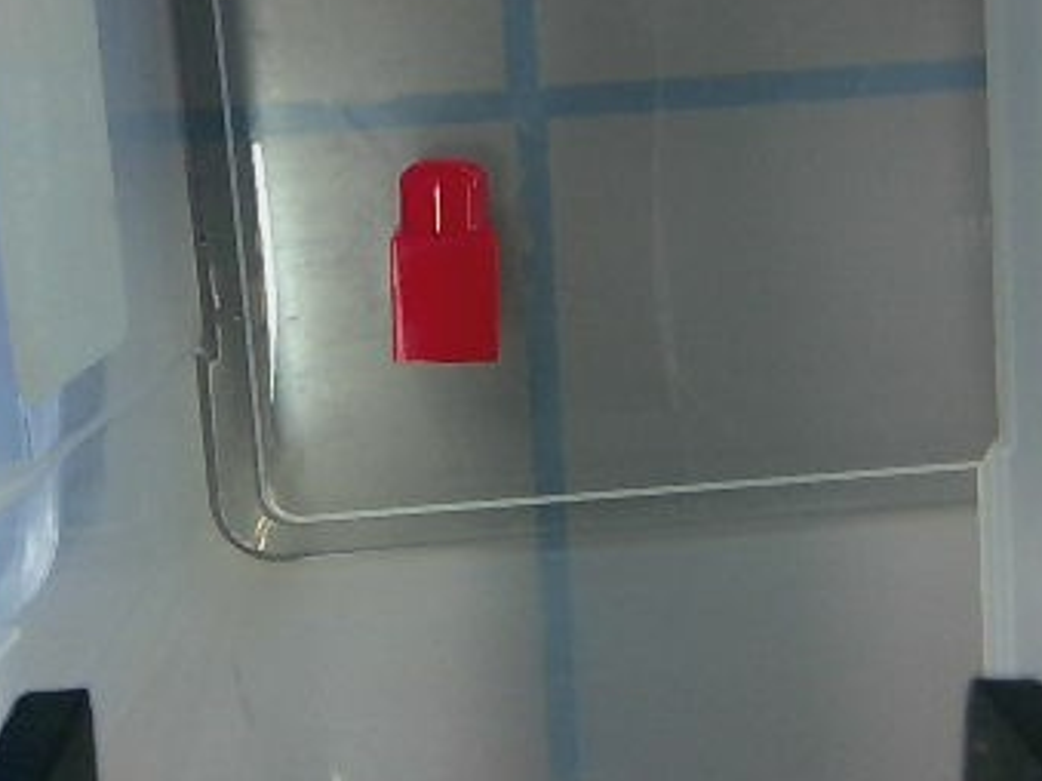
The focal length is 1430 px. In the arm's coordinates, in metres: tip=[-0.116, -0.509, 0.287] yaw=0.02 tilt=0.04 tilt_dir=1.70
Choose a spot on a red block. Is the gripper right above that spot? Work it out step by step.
Red block: at (441, 256)
Spot straight below the gripper: (465, 341)
Gap right in the image ~ -0.008 m
Gap up in the image ~ 0.024 m
Image right, in the arm's axes = (cos(yaw), sin(yaw)) = (cos(0.02), sin(0.02)) = (1.000, 0.020)
Image up, in the arm's axes = (-sin(yaw), cos(yaw)) = (-0.020, 1.000)
Move = gap right * image right + gap up * image up = -0.008 * (1.000, 0.020) + 0.024 * (-0.020, 1.000) = (-0.008, 0.024) m
Goal = tip + move = (-0.116, -0.509) + (-0.008, 0.024) = (-0.124, -0.485) m
Length of the move = sqrt((-0.008)**2 + 0.024**2) = 0.025 m
Lined up (within 0.02 m)? 0.025 >= 0.02, so no
